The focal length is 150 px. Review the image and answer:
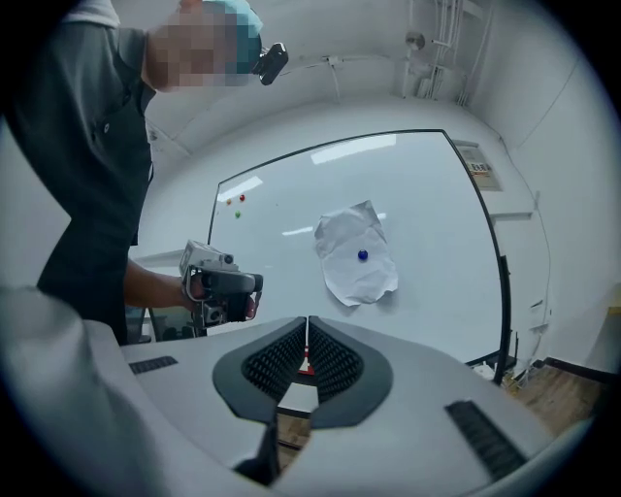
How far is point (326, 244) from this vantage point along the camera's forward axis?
1.528ft

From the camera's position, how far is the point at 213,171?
39.38 inches

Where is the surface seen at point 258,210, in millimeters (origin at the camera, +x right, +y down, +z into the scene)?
(-211, -157, 579)

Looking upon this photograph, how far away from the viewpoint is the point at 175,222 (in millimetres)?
1079

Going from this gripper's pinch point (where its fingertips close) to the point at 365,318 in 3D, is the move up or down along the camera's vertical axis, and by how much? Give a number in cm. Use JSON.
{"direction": "down", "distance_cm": 15.2}

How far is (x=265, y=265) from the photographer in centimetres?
51.7

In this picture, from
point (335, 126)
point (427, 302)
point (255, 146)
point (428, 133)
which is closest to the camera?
point (427, 302)

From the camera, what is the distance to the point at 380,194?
44.9 cm

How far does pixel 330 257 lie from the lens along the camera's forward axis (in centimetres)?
45.4

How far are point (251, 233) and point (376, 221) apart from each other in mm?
463

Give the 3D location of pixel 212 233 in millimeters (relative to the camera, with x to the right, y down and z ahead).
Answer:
(-479, -73, 650)

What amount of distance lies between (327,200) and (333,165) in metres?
0.16

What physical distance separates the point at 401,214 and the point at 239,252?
0.61 meters

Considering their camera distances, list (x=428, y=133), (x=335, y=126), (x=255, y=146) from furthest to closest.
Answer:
(x=255, y=146) → (x=335, y=126) → (x=428, y=133)

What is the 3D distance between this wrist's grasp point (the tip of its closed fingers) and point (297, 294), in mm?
369

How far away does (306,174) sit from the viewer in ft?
1.81

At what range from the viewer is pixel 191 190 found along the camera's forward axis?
3.532 ft

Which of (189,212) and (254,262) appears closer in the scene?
(254,262)

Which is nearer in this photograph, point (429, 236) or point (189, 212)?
point (429, 236)

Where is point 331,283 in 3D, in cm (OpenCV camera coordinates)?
(6.6, 10.9, 43.6)

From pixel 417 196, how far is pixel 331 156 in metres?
0.36

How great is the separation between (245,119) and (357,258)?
153.4 cm

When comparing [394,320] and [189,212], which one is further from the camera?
[189,212]

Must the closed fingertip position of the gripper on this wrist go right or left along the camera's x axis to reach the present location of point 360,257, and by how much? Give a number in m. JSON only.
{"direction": "right", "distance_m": 0.159}

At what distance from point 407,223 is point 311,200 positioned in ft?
1.08

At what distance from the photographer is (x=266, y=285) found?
0.50 metres

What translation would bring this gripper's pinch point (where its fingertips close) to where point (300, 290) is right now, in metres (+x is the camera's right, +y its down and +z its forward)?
(-0.023, 0.084, 0.354)
